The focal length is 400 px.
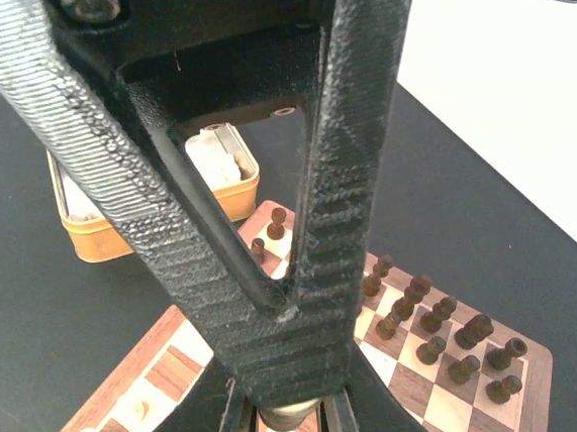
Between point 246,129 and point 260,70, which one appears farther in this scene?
point 246,129

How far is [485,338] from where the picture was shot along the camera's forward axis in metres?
0.314

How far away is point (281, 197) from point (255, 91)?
0.357 metres

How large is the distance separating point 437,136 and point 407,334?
1.087 feet

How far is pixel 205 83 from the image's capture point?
0.266 feet

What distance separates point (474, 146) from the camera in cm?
58.6

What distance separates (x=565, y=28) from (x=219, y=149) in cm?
41.4

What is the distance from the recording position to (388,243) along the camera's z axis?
0.420 meters

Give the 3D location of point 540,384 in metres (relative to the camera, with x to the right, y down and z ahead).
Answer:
(0.201, 0.134, 0.322)

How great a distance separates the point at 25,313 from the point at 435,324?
1.105 feet

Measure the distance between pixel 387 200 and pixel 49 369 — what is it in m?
0.367

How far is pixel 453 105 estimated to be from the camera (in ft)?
1.967

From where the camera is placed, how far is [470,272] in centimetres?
41.3

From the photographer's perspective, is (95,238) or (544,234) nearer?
(95,238)

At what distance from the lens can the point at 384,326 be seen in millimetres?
321

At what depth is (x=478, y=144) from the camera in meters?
0.578

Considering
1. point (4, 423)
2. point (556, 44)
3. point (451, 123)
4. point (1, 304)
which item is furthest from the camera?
point (451, 123)

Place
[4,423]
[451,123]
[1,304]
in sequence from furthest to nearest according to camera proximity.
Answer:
[451,123], [1,304], [4,423]

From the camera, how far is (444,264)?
1.356 feet

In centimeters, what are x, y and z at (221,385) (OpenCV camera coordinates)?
(-1.1, 2.7, 6.3)

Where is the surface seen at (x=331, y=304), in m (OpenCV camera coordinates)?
(0.006, 0.013, 0.059)

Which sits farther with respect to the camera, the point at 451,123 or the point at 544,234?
the point at 451,123

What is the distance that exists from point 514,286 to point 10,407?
17.91 inches
